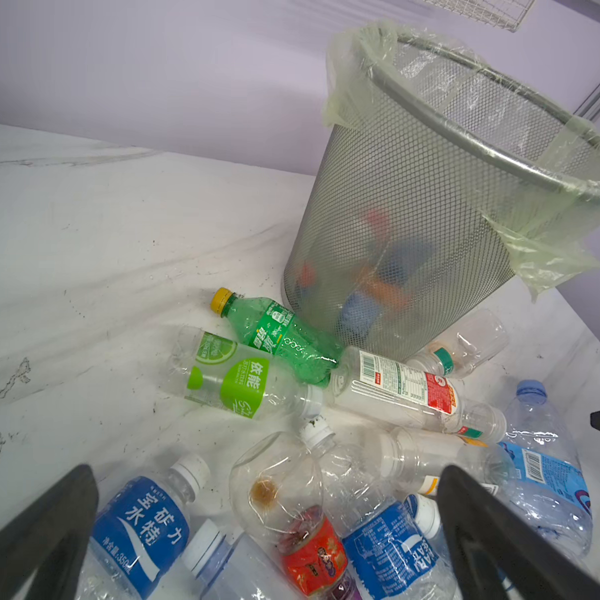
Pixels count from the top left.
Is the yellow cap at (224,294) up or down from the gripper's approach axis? down
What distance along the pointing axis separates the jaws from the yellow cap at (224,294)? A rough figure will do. 12 inches
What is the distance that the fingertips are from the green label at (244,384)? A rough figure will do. 9 inches
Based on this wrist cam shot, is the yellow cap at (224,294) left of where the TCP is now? yep
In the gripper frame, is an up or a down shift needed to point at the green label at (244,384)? down
